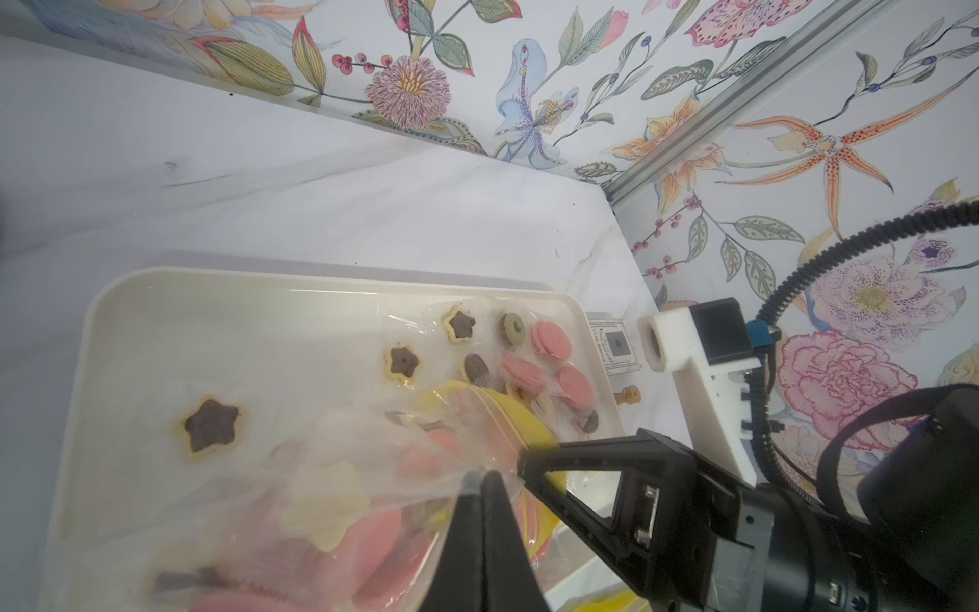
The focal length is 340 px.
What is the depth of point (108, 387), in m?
0.166
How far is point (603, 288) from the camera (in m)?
0.498
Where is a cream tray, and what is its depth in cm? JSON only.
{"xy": [212, 278], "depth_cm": 20.2}
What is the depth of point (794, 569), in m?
0.151
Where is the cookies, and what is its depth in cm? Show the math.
Location: (212, 427)
Endpoints: (202, 401), (221, 446)
Span in the image = sqrt((221 - 202)**2 + (446 - 401)**2) = 49 px
Real span ~ 2.5 cm
Depth = focal length * real span / span in the image = 340 * 2.5 / 49 = 17.3 cm
